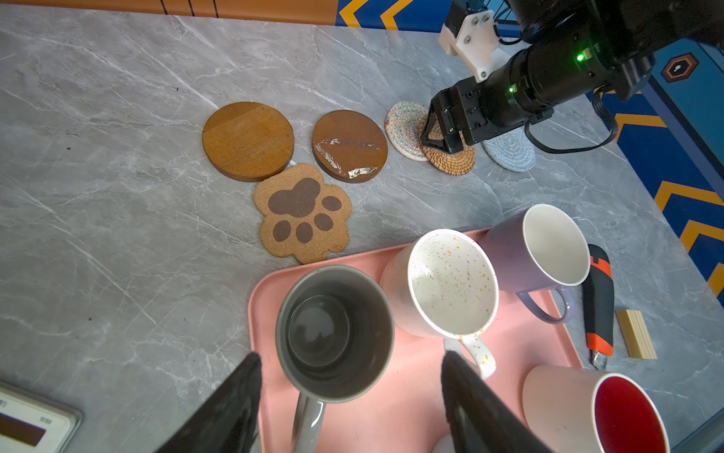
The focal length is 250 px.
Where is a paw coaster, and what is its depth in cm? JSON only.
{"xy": [304, 213], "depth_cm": 31.2}
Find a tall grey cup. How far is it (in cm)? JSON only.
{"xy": [333, 333], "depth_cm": 27.0}
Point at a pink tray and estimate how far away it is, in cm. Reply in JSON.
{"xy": [411, 412], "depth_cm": 26.7}
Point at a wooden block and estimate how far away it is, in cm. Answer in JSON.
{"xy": [634, 333], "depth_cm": 35.4}
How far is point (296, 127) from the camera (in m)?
0.360
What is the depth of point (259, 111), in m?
0.342
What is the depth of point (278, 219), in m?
0.302
